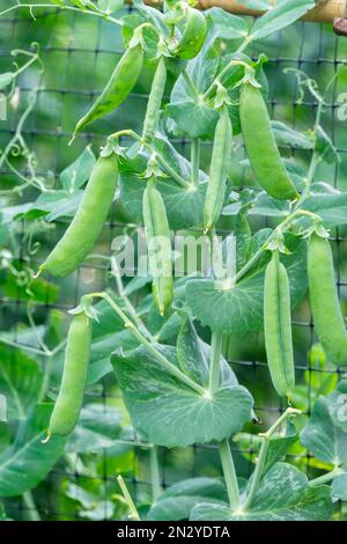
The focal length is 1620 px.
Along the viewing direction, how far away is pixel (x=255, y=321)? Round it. That's 88 centimeters.
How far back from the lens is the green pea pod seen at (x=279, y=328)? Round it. 81 centimeters.
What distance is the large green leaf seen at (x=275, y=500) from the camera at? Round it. Looks like 89 centimeters.
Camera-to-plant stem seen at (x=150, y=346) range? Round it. Approximately 88 centimeters.
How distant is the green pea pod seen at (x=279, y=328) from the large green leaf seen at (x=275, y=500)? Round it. 13 centimeters or so.
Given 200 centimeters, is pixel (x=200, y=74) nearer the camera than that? Yes
